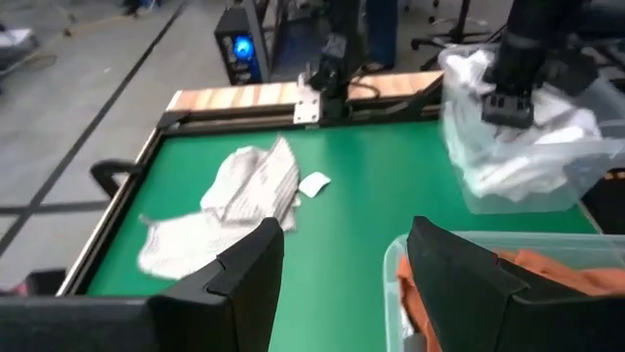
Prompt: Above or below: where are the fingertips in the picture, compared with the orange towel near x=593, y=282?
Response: The fingertips appear above the orange towel near x=593, y=282 in the picture.

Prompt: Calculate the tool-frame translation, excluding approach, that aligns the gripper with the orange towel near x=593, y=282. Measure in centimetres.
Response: It's 22 cm right and 12 cm down.

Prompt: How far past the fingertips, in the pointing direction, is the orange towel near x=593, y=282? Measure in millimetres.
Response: Approx. 123 mm.

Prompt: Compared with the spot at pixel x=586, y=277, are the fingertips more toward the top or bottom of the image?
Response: The fingertips are nearer the top of the image than the spot at pixel x=586, y=277.

